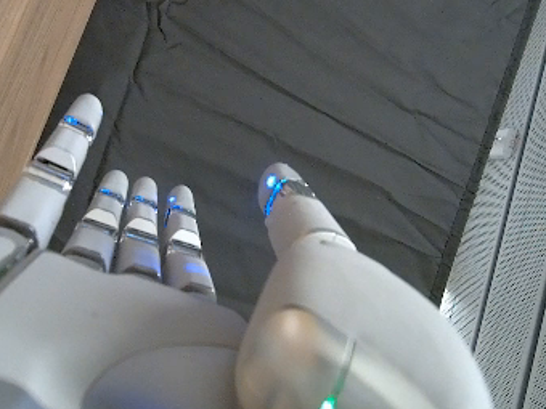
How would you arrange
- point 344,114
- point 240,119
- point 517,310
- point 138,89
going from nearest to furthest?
point 138,89
point 240,119
point 344,114
point 517,310

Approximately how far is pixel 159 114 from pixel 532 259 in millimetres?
1491

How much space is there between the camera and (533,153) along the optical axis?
164.5 centimetres

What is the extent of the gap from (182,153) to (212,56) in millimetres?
171

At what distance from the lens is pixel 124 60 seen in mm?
538

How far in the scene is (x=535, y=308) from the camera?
143.8cm

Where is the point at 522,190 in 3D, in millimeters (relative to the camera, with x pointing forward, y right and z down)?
(1631, 968, -59)

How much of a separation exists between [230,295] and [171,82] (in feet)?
1.22

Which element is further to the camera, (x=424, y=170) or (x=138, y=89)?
(x=424, y=170)

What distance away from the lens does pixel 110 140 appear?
1.754 ft

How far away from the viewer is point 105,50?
0.52 meters

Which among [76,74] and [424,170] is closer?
[76,74]

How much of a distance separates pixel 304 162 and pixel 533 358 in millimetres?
1167

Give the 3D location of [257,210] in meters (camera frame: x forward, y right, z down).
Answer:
(0.679, -0.034, 0.011)

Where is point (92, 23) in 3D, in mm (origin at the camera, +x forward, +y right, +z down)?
(511, -286, -266)

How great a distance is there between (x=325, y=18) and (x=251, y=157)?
309 millimetres

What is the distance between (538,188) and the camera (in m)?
1.58

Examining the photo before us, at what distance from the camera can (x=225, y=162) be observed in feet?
2.10

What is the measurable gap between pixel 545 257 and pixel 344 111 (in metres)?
1.13

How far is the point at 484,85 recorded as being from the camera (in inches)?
35.39

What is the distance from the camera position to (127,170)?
1.816 feet

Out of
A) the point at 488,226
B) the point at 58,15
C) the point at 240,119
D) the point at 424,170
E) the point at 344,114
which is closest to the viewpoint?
the point at 58,15

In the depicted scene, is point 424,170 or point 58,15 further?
point 424,170
